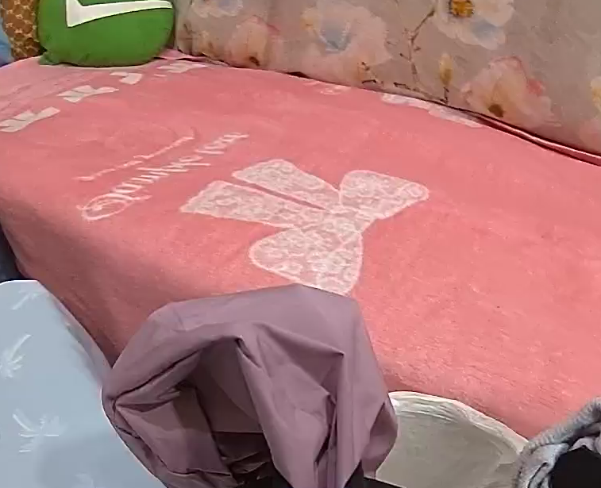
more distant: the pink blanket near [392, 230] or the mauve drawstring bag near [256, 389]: the pink blanket
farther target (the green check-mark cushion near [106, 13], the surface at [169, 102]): the green check-mark cushion near [106, 13]
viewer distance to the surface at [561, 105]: 788 millimetres
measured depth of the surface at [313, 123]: 769 millimetres
